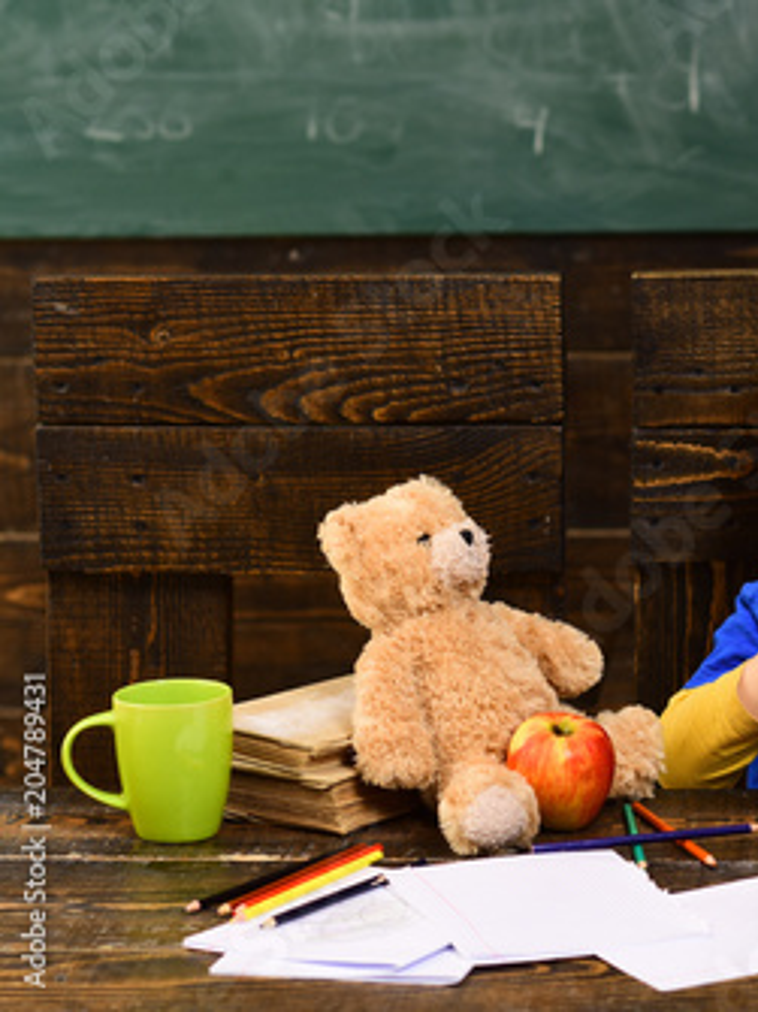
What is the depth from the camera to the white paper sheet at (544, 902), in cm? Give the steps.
Edge pixels: (392, 874), (697, 927)
Actual size across the view ≈ 18.7 cm
Apparent size = √((697 - 392)² + (927 - 874)²) = 310 px
Focal length ≈ 3630 px
Distance = focal length · actual size / apparent size = 3630 · 18.7 / 310 = 219.0 cm
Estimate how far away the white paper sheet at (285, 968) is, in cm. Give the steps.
Edge pixels: (209, 968), (472, 968)
Actual size across the view ≈ 15.3 cm
Apparent size = 472 - 209 = 263 px
Distance = focal length · actual size / apparent size = 3630 · 15.3 / 263 = 211.2 cm
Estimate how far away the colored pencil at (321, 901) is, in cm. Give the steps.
Edge pixels: (265, 925), (386, 877)
Actual size across the view ≈ 7.8 cm
Apparent size = √((386 - 265)² + (925 - 877)²) = 130 px
Distance = focal length · actual size / apparent size = 3630 · 7.8 / 130 = 217.8 cm
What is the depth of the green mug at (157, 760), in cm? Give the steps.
Edge pixels: (60, 758), (232, 758)
Actual size across the view ≈ 11.0 cm
Apparent size = 232 - 60 = 172 px
Distance = focal length · actual size / apparent size = 3630 · 11.0 / 172 = 232.2 cm
